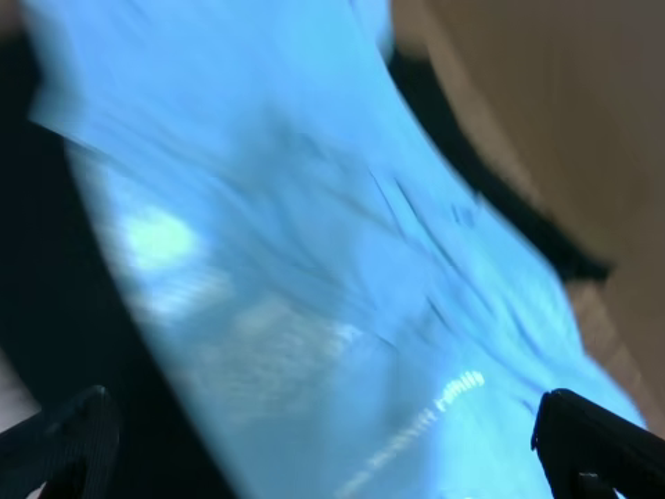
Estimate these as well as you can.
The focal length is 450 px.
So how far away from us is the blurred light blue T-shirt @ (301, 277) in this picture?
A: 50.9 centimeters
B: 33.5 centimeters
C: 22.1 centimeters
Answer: C
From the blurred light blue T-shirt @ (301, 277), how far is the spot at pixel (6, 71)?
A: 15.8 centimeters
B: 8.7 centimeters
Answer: A
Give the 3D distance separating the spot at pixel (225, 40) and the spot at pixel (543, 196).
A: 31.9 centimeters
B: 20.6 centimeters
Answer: B
